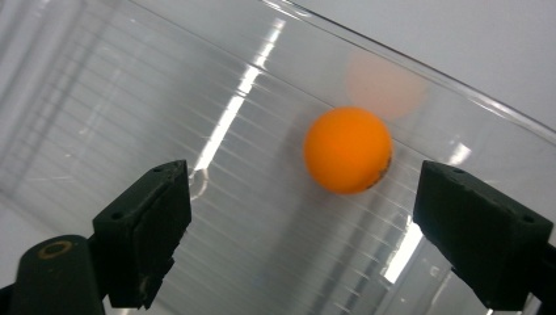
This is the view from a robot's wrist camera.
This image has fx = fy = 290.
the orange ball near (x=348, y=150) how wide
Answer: Just about 3.9 cm.
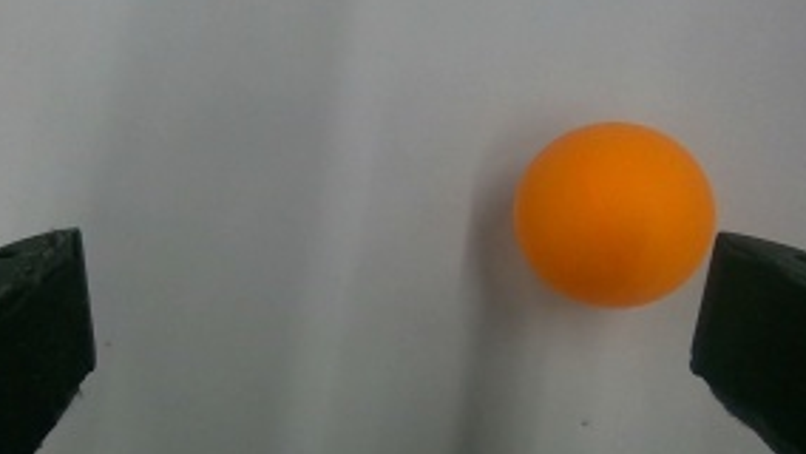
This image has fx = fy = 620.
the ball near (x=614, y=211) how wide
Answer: Just about 4.0 cm.
